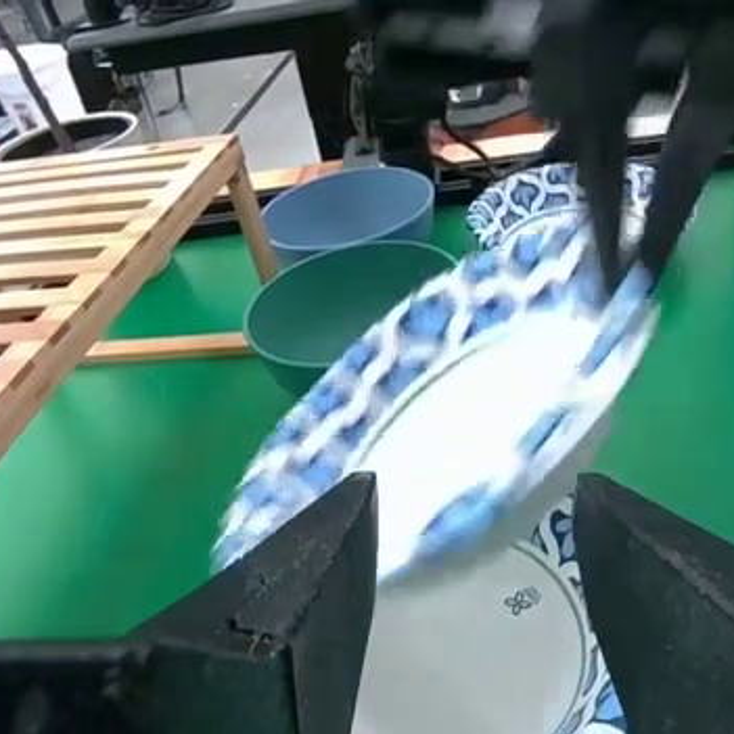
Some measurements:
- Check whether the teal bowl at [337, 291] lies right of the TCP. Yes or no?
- No.
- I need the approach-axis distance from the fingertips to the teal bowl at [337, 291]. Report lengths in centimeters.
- About 40.1 centimeters along the axis.
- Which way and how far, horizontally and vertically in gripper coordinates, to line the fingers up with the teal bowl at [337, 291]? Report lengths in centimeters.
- Move 7.0 centimeters left and 5.3 centimeters down.
